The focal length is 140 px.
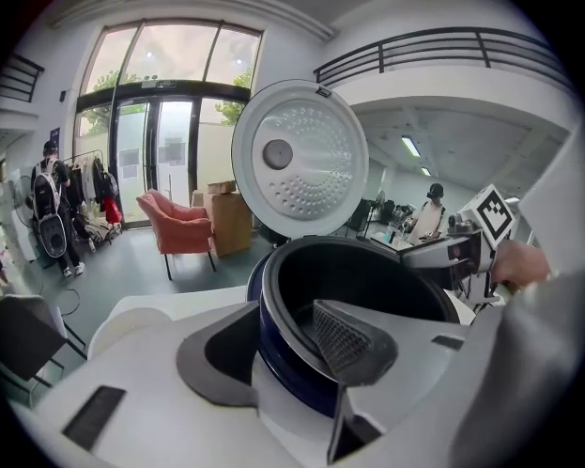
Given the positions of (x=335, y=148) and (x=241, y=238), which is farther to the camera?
(x=241, y=238)

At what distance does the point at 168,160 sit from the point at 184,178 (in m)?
0.440

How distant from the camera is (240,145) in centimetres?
15.8

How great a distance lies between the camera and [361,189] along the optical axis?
0.896 ft

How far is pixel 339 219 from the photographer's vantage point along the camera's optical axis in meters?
0.271

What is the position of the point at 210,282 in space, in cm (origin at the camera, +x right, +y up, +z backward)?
(-82.0, -49.2, -126.7)

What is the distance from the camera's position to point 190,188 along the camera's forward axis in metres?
2.194

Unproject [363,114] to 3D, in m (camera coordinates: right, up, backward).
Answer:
(1.449, 2.391, -2.176)

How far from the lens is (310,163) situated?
223mm

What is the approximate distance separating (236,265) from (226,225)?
0.496 m

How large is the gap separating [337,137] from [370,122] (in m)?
3.567

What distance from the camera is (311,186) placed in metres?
0.236

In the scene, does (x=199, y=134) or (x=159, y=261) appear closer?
(x=159, y=261)

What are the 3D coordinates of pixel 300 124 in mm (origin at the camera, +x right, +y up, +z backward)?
(15, 174, -192)

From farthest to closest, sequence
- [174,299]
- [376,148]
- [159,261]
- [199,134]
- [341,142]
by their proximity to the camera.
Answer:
[376,148] > [199,134] > [159,261] > [174,299] > [341,142]

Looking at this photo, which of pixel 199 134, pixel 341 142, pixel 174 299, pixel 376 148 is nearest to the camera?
pixel 341 142

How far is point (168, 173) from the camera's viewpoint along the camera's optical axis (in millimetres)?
1897

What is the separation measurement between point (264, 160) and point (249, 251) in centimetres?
186.5

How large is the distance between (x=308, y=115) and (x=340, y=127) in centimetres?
6.9

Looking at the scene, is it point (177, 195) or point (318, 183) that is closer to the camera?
point (318, 183)

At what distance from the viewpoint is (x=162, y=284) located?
1.069 metres

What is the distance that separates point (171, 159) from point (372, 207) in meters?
4.855

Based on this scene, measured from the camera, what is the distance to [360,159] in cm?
25.5
